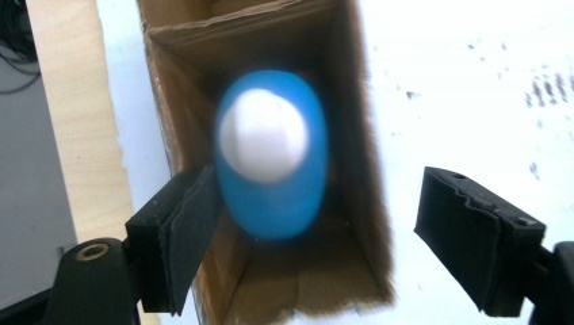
Q: For this image, determine the depth of the point at (14, 249). (in centimetres) Round it. Write numbers in words.
A: One hundred five centimetres.
Q: Can you tell how far the point at (228, 15) is from the camera in centimetres? Round it. Write numbers in words.
A: Fourteen centimetres.
Q: How much more distant from the viewpoint is the point at (418, 297) than the point at (295, 201) in centimetres? Round it. Write numbers in words.
A: Seventeen centimetres.
Q: How far does the point at (192, 182) lie from the point of view of this shot in centimetres? Round it. Write numbers in words.
A: Nine centimetres.
Q: Estimate the real-world distance between the point at (418, 297) and the point at (228, 15). (in centimetres) Round it. Write numbers in words.
A: Thirty-one centimetres.
Q: how far away is the point at (14, 249) from the point at (295, 201)
(in centimetres) Round it. Write numbers in words.
A: One hundred thirty-eight centimetres.
